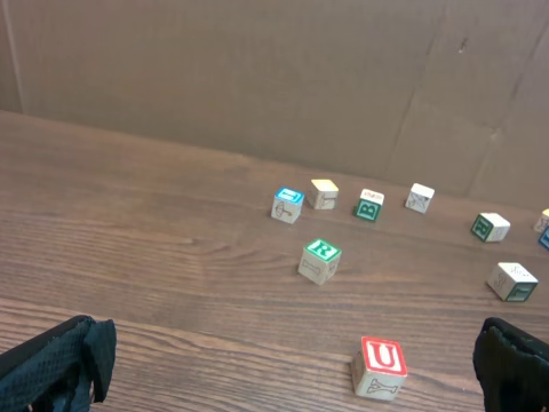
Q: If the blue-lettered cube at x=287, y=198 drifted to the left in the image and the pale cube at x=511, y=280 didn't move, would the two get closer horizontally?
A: no
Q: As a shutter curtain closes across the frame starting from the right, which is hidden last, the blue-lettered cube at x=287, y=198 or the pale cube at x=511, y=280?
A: the blue-lettered cube
